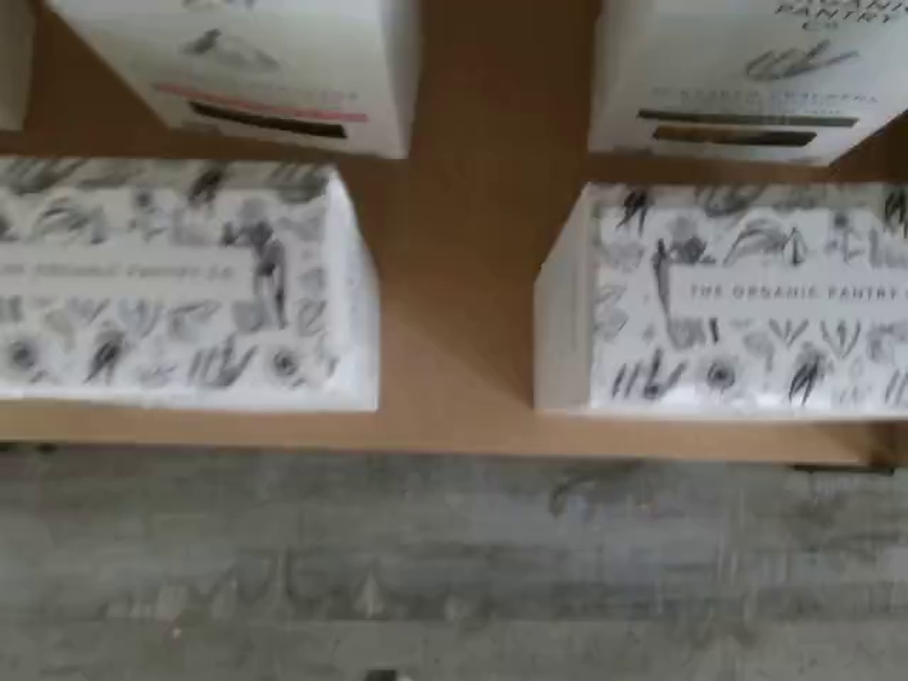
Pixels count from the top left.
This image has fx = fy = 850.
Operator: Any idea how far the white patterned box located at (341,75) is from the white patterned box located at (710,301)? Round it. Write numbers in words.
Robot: Seventeen centimetres.
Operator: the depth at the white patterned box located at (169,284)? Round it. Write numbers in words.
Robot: Twenty-three centimetres.
